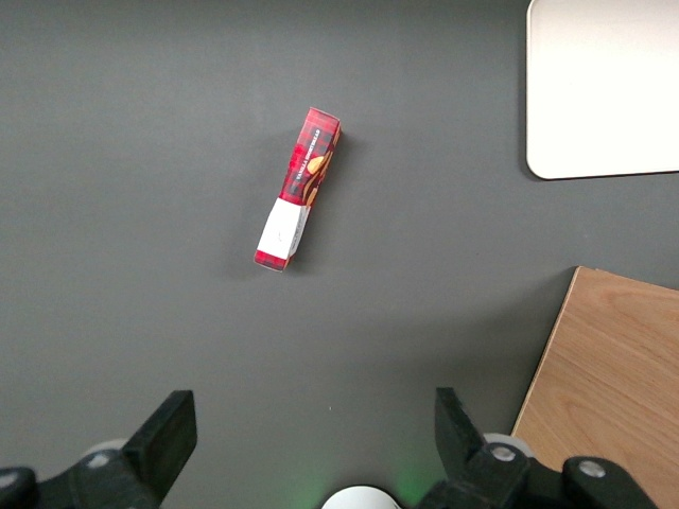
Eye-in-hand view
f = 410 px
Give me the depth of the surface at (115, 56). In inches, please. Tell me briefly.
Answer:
The depth of the surface at (115, 56) is 23.5 inches.
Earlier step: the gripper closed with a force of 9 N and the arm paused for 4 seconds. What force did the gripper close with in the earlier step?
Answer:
9 N
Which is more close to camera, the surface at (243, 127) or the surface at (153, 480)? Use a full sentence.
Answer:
Measured from the camera, the closer of the surface at (243, 127) and the surface at (153, 480) is the surface at (153, 480).
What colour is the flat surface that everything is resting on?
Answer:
Grey
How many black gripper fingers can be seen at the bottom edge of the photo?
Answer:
There are two gripper fingers.
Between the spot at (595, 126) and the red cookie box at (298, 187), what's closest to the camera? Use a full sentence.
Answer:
Of the spot at (595, 126) and the red cookie box at (298, 187), the lower depth value goes to the red cookie box.
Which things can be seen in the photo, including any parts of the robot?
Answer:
Small patterned carton, wooden object, pale rounded-corner object, white round object, black gripper fingers
